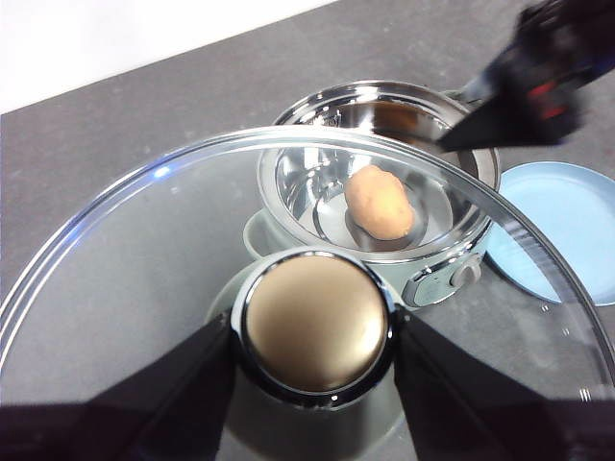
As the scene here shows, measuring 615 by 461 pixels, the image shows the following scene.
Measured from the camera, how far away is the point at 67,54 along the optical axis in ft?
2.305

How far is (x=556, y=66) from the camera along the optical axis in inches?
9.91

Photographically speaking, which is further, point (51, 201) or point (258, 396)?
point (51, 201)

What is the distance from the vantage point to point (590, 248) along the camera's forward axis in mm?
514

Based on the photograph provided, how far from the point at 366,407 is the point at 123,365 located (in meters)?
0.418

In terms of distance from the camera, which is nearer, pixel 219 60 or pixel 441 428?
pixel 441 428

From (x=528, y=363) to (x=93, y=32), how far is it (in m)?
0.768

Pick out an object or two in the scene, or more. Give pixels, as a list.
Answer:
- glass lid (125, 259)

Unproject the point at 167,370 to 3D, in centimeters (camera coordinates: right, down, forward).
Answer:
(-3.0, 2.9, 9.0)

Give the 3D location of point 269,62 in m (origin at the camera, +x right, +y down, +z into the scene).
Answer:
(-0.078, -0.293, 0.760)

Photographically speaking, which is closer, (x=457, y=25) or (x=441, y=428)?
(x=441, y=428)

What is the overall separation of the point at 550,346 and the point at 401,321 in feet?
1.378

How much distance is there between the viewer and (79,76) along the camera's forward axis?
738 millimetres

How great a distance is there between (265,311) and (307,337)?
12 mm

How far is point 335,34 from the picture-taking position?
792mm

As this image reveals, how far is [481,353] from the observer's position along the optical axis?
45.9cm

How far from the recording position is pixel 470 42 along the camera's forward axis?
0.753 meters

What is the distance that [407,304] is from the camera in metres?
0.422
